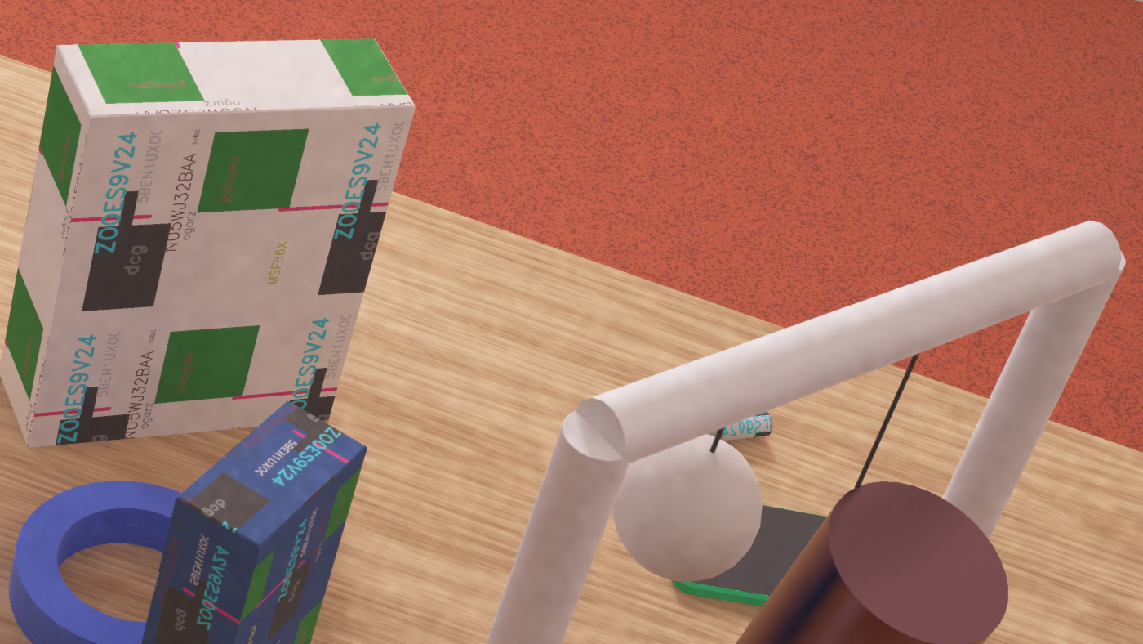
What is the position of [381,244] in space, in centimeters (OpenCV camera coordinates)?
(-11.1, -4.5, 156.0)

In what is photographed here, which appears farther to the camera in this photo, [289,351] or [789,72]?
[789,72]

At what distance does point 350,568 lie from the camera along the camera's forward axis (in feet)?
4.41

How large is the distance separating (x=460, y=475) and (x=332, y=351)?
0.10m

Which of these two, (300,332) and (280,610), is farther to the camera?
(300,332)

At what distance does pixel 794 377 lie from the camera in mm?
978

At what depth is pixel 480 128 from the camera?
125.46 inches

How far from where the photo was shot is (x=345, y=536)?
1.36 metres

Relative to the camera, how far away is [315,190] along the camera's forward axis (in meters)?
1.31

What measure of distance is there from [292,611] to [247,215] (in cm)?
22.8

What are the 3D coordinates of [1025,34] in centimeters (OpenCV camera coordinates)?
(63.1, -39.9, 372.3)

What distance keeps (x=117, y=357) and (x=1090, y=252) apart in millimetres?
503

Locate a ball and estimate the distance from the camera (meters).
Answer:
[689,510], 0.986 meters

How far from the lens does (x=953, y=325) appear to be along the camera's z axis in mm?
1036

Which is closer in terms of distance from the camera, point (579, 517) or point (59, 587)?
point (579, 517)

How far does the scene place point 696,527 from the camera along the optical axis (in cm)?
98.7

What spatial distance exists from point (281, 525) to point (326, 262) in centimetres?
27.9

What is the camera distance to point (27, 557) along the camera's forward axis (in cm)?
125.8
